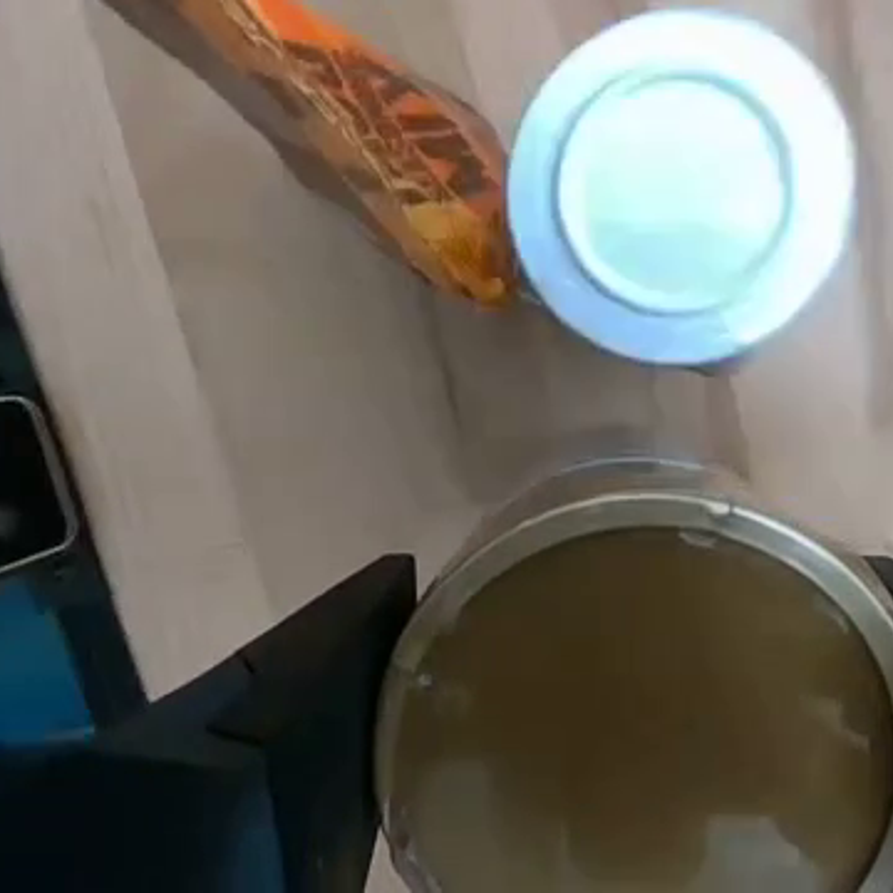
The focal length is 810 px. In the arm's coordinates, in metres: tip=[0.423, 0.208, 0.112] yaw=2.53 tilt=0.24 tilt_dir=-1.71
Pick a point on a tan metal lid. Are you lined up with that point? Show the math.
Tan metal lid: at (651, 683)
Spot straight below the gripper: (642, 588)
Offset right in the image ≈ 0.001 m
Offset up in the image ≈ 0.000 m
Image right, in the arm's axes = (cos(yaw), sin(yaw)) = (cos(2.53), sin(2.53)) = (-0.819, 0.574)
Image up, in the arm's axes = (-sin(yaw), cos(yaw)) = (-0.574, -0.819)
Move = offset right * image right + offset up * image up = 0.001 * (-0.819, 0.574) + 0.000 * (-0.574, -0.819) = (-0.001, 0.001) m
Goal = tip + move = (0.423, 0.208) + (-0.001, 0.001) = (0.422, 0.209) m
Length of the move = sqrt((-0.001)^2 + 0.001^2) = 0.001 m
Lined up (within 0.02 m)? 0.001 < 0.02, so yes
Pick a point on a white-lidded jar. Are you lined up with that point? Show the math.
White-lidded jar: at (683, 182)
Spot straight below the gripper: (642, 588)
Offset right in the image ≈ 0.004 m
Offset up in the image ≈ 0.053 m
Image right, in the arm's axes = (cos(yaw), sin(yaw)) = (cos(2.53), sin(2.53)) = (-0.819, 0.574)
Image up, in the arm's axes = (-sin(yaw), cos(yaw)) = (-0.574, -0.819)
Move = offset right * image right + offset up * image up = 0.004 * (-0.819, 0.574) + 0.053 * (-0.574, -0.819) = (-0.034, -0.041) m
Goal = tip + move = (0.423, 0.208) + (-0.034, -0.041) = (0.389, 0.167) m
Length of the move = sqrt((-0.034)^2 + (-0.041)^2) = 0.053 m
Lined up (within 0.02 m)? 0.053 >= 0.02, so no
